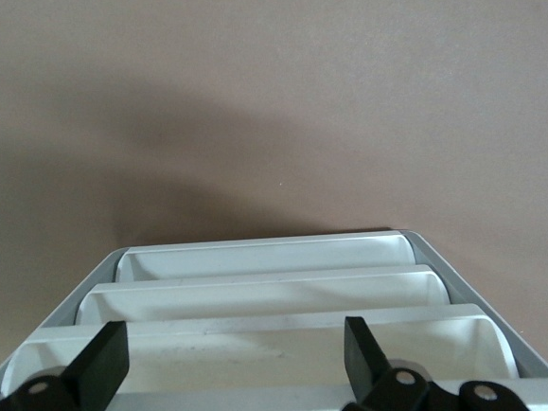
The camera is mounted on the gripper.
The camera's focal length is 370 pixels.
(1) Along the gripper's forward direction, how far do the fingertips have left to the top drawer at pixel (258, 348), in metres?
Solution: 0.033
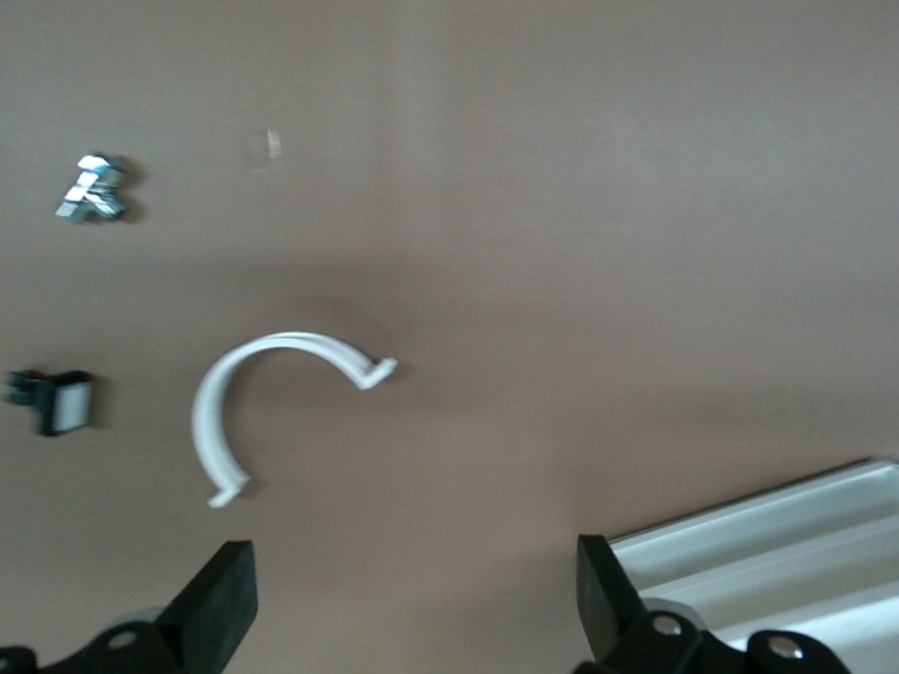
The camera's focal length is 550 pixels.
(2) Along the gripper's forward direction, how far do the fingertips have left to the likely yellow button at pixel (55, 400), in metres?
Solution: 0.273
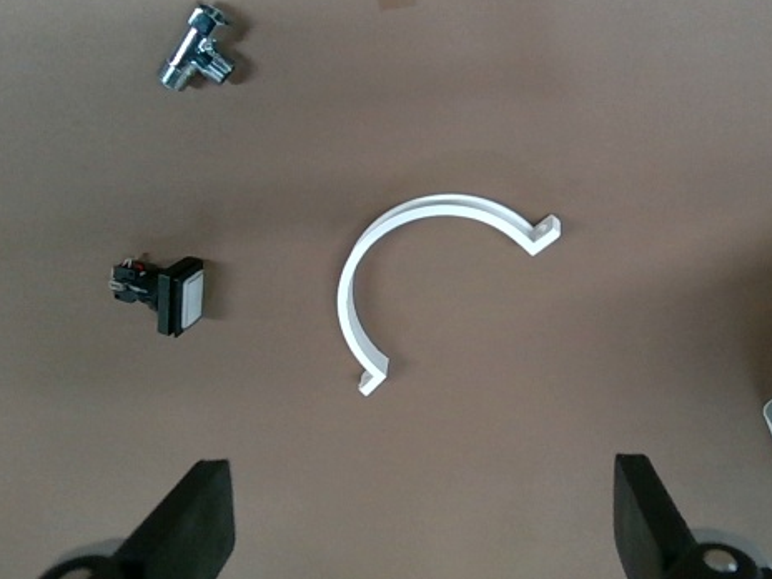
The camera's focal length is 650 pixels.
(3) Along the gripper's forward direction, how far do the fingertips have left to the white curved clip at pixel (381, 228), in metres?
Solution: 0.290
